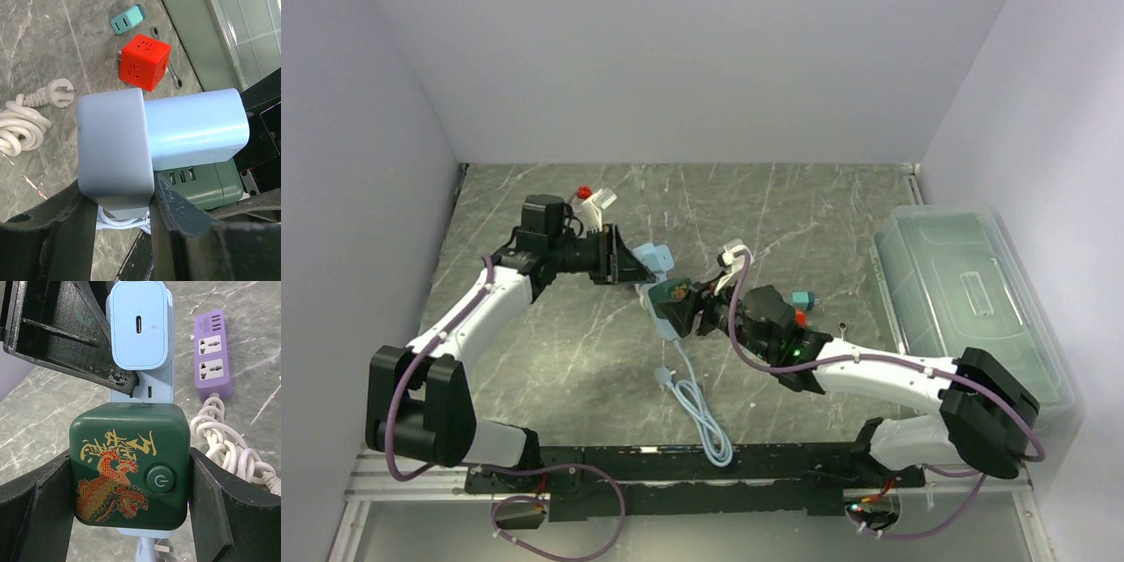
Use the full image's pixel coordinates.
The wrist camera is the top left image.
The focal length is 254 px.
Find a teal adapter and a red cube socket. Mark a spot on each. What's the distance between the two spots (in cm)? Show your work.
Teal adapter: at (127, 18), depth: about 39.6 cm
Red cube socket: at (141, 61), depth: about 37.9 cm
Difference in the image plane: about 7.6 cm
Depth difference = 39.6 - 37.9 = 1.7 cm
Total distance = sqrt(difference in the image plane^2 + depth difference^2) = sqrt(7.6^2 + 1.7^2) = 7.8 cm
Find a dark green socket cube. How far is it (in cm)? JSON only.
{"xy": [198, 184], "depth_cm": 17.1}
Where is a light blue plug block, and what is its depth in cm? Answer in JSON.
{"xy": [113, 146], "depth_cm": 9.4}
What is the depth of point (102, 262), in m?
0.371
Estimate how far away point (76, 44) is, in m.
0.362
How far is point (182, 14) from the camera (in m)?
0.527
